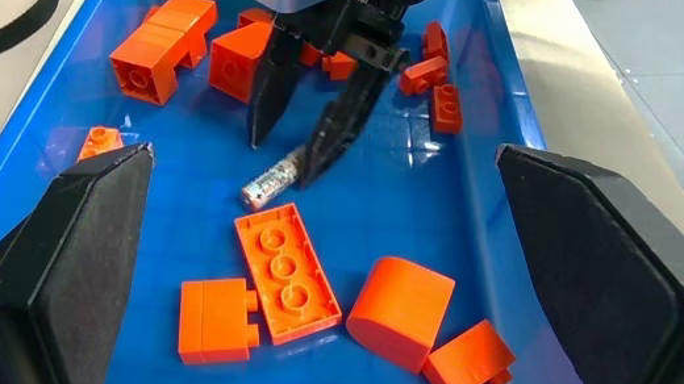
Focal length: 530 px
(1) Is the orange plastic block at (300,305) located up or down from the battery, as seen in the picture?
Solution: down
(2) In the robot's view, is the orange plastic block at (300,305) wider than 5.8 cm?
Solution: no
